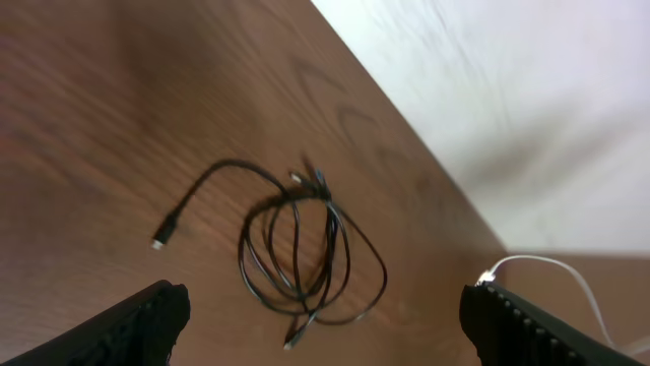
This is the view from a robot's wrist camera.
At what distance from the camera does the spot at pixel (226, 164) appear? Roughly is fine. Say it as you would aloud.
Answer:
Thirteen inches.
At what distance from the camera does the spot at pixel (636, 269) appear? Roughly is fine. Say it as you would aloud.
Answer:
Thirty-one inches.
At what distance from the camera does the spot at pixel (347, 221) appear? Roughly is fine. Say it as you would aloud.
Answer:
Eighteen inches.
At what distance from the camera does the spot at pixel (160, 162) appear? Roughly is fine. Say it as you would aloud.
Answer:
Eleven inches.
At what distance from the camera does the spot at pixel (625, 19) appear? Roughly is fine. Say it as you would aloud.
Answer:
Fourteen inches.
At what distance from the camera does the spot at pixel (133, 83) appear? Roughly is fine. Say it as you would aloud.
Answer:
Eleven inches.
